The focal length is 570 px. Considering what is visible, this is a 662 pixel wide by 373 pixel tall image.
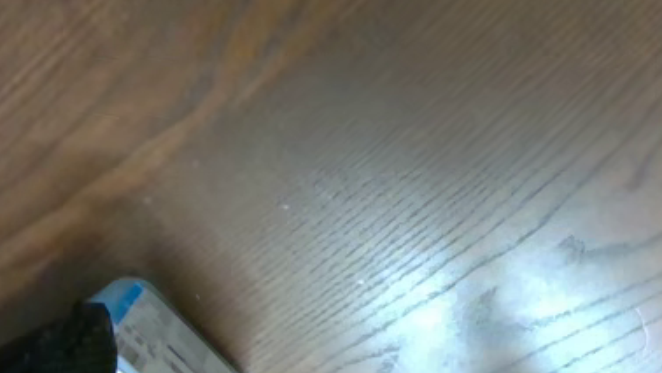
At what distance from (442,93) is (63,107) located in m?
0.21

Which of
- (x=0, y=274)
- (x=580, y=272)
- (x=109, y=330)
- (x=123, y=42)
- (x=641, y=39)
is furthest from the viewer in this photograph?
(x=0, y=274)

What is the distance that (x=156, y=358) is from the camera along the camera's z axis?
0.33 metres

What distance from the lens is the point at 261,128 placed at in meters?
0.32

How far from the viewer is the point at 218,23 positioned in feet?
0.99

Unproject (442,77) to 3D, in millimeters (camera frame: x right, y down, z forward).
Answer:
(61, -59, 300)

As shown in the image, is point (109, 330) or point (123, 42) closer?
point (109, 330)

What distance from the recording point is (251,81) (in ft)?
1.02

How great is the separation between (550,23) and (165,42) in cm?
20.5

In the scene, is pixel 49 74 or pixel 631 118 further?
pixel 49 74

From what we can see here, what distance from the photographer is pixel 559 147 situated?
30.7 cm

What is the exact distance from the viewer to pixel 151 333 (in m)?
0.34

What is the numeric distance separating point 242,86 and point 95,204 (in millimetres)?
115

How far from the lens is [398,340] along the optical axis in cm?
36.3

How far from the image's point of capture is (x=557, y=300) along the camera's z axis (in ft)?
1.12

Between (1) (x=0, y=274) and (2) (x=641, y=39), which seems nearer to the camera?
(2) (x=641, y=39)

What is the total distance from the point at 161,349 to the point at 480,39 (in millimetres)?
245

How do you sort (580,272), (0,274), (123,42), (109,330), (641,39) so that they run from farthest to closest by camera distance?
(0,274), (580,272), (123,42), (641,39), (109,330)

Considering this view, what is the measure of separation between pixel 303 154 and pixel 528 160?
0.416 ft

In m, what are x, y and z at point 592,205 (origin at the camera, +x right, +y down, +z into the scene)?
(0.152, 0.011, 0.317)

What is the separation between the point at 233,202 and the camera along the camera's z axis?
340 millimetres

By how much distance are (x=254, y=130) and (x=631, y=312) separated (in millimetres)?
253

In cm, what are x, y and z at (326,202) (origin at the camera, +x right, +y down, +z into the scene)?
(-0.1, 0.9, 33.4)
